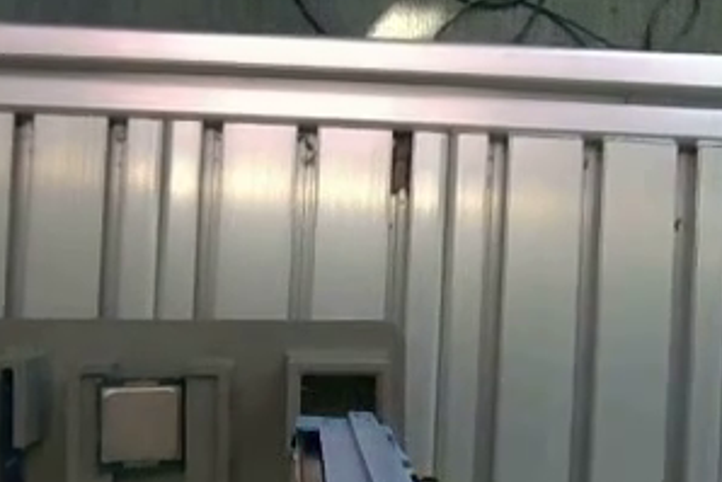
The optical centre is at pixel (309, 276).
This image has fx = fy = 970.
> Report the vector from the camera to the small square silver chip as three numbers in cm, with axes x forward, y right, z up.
[38.4, -6.8, -5.7]
